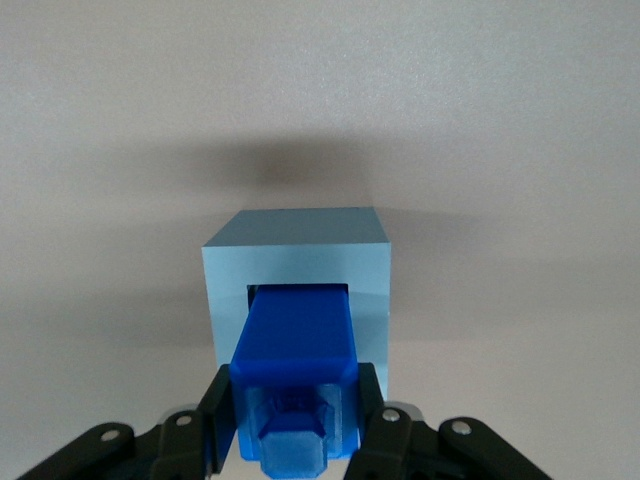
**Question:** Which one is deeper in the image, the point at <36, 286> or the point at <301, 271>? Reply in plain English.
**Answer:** The point at <36, 286> sits farther back.

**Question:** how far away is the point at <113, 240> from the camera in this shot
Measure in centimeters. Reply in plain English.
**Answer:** Roughly 27 cm from the viewpoint.

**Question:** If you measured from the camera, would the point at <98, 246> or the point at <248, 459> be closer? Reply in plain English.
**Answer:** The point at <248, 459>, it seems.

